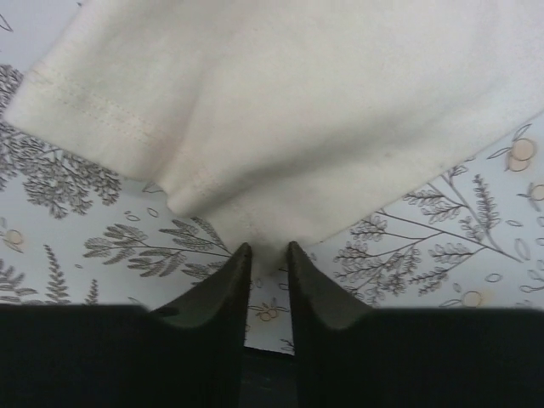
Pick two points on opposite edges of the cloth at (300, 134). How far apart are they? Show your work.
Physical size: about 17.5 cm
Opposite edges: (31, 134), (504, 134)
Size in the image = 504 - 31 = 473 px
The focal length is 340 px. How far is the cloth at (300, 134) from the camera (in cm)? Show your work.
Distance = focal length * physical size / size in the image = 340 * 17.5 / 473 = 12.6 cm
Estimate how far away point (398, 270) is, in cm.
15.2
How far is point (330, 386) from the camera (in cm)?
6.3
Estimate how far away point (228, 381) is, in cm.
8.8
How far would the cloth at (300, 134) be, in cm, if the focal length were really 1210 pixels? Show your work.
Distance = focal length * physical size / size in the image = 1210 * 17.5 / 473 = 44.8 cm
